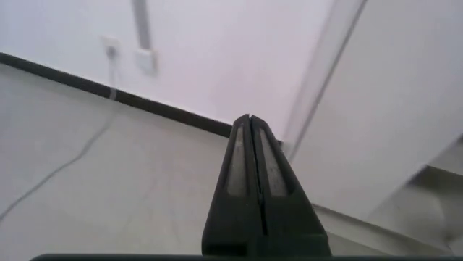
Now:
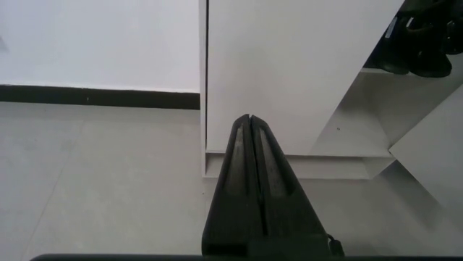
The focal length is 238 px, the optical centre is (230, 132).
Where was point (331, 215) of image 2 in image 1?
out of view
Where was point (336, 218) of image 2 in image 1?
out of view
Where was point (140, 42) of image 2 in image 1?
[228, 119]
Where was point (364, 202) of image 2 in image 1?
out of view
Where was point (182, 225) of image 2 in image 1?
out of view
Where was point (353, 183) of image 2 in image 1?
out of view
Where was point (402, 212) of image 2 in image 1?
out of view
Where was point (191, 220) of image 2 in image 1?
out of view
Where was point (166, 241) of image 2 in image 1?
out of view
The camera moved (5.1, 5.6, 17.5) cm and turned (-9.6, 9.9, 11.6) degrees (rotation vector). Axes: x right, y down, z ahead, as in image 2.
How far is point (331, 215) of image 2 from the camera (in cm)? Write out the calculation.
Match in image 1: out of view, so can't triangulate
Depth by eye ~ 54.0 cm
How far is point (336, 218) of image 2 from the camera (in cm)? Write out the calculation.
Match in image 1: out of view, so can't triangulate
Depth by eye ~ 53.8 cm
